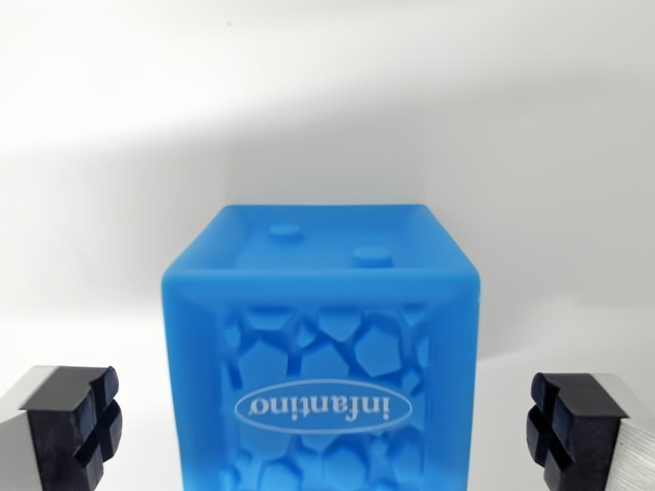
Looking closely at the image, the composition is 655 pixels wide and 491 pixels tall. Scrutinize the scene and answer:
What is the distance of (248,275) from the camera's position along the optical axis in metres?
0.09

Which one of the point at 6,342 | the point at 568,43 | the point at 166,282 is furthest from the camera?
the point at 6,342

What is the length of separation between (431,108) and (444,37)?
16 mm

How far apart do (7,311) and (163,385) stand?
4.7 centimetres

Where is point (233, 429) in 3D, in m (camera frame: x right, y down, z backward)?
(-0.019, 0.034, -0.096)

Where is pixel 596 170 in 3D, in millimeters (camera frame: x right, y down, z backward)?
(65, -19, -131)

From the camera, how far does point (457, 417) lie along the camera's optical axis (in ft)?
0.31

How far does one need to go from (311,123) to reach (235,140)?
0.77 inches

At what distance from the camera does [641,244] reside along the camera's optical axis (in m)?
0.14

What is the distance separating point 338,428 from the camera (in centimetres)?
9.6

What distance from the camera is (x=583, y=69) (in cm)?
12.4

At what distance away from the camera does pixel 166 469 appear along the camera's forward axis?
160mm

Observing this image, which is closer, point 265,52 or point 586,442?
point 586,442

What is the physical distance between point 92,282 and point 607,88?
14.1cm

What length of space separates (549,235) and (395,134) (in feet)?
0.16

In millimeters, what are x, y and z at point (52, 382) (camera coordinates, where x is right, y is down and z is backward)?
(-53, 25, -98)

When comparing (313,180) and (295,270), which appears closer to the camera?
(295,270)

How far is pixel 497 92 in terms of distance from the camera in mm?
126

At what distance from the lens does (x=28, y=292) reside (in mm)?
143

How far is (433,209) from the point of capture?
134 millimetres

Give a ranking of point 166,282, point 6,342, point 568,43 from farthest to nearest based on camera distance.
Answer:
point 6,342 → point 568,43 → point 166,282

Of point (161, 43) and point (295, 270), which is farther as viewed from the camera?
point (161, 43)

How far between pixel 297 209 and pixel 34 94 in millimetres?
70
